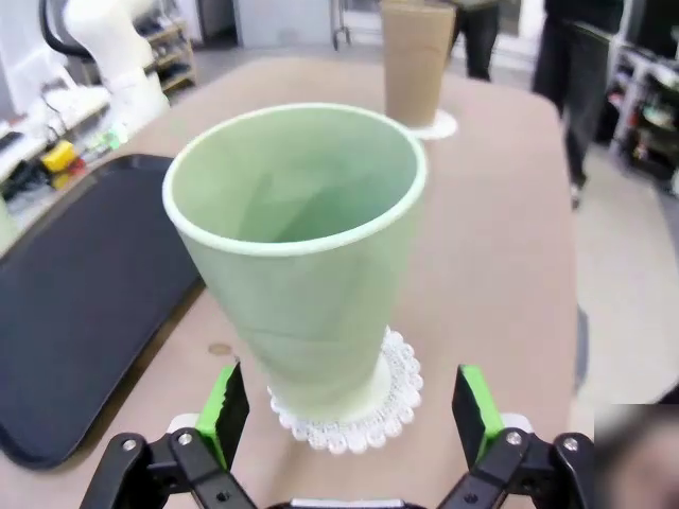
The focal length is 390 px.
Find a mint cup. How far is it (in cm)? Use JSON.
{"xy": [297, 255], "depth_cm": 9.6}
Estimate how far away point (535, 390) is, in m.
0.226
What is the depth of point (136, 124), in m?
0.659
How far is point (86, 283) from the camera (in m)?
0.298
